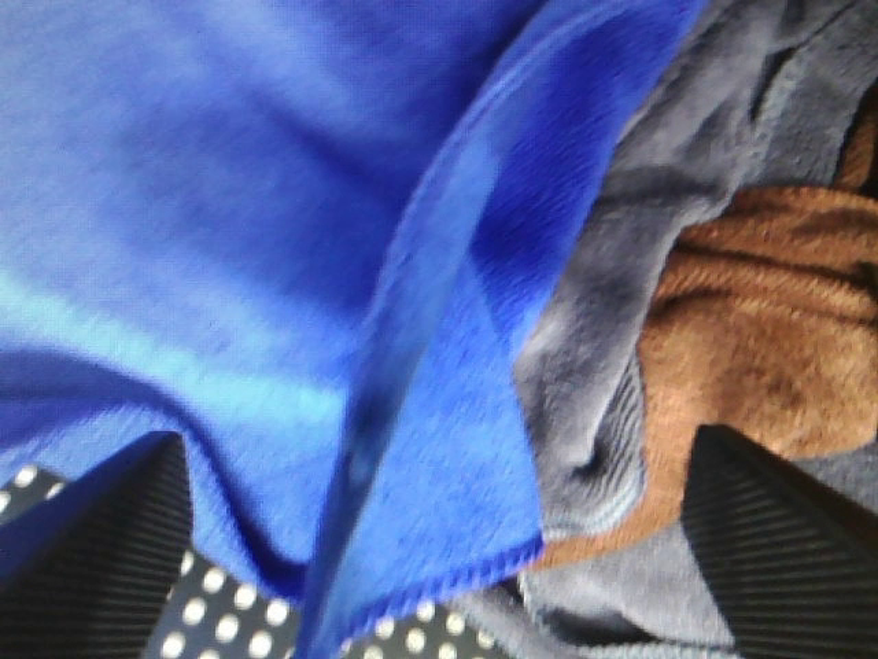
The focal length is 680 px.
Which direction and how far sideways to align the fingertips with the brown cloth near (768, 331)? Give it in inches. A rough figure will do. right by 3 inches
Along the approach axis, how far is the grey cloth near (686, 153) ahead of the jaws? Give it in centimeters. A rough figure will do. 5 centimeters
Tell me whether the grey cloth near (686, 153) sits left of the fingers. nope
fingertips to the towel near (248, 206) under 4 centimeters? nope
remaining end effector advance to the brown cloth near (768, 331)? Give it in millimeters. 38 millimeters
